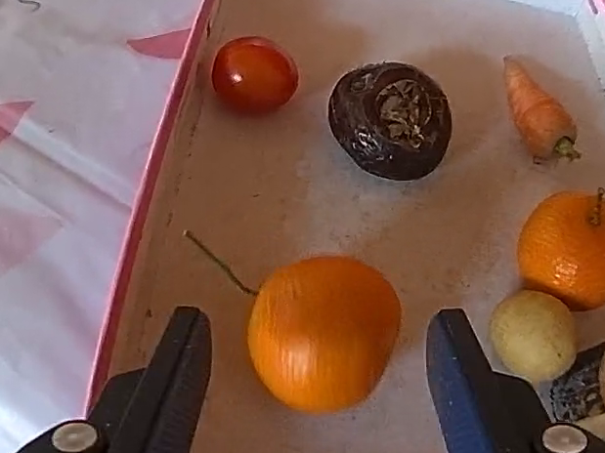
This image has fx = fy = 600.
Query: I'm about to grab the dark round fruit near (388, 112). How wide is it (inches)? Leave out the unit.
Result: 1.7
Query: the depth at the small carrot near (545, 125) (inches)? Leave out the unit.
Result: 8.6
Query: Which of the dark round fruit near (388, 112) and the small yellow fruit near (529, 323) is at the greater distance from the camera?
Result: dark round fruit
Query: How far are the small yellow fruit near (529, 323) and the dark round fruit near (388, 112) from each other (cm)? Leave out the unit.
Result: 8.3
